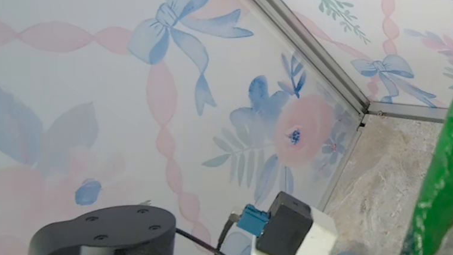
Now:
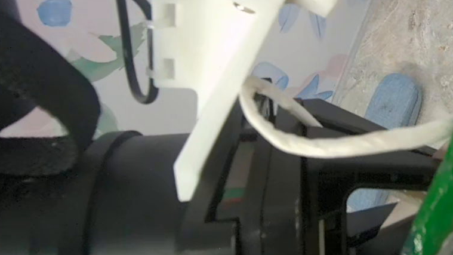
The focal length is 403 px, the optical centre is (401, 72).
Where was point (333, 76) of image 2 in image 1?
hidden
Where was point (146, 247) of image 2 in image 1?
out of view
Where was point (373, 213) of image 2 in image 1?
out of view
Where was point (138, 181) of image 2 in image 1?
out of view
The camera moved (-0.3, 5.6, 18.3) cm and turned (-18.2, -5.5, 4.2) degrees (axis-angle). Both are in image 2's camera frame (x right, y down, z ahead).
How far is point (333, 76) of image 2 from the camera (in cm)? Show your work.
In image 1: hidden, so can't triangulate
Estimated depth ≈ 68.0 cm
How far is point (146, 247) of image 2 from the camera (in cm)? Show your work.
In image 1: out of view, so can't triangulate
Estimated depth ≈ 11.7 cm
